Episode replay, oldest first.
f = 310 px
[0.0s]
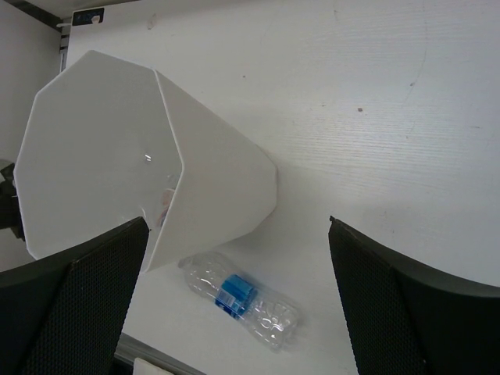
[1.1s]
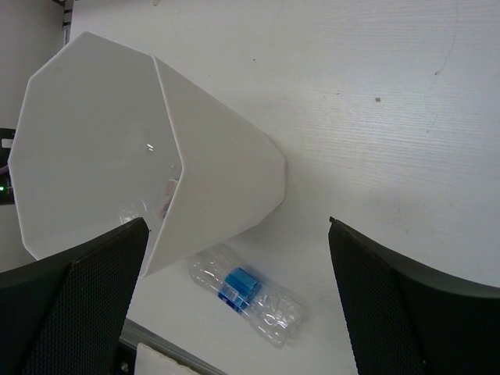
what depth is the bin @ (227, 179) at 273 millimeters
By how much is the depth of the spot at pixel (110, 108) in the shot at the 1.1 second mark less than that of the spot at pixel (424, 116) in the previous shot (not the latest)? 79 millimeters
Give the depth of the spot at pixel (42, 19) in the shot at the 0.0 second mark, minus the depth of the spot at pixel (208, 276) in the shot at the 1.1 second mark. 227 millimeters
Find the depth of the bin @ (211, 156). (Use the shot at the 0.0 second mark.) 271 millimeters
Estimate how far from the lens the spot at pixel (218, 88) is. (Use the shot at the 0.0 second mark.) 552 millimeters
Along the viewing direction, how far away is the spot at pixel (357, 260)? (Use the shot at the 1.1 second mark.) 110 millimeters
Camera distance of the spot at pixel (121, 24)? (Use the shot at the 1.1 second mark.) 637 millimeters
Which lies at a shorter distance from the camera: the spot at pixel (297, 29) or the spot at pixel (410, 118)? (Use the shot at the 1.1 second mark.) The spot at pixel (410, 118)
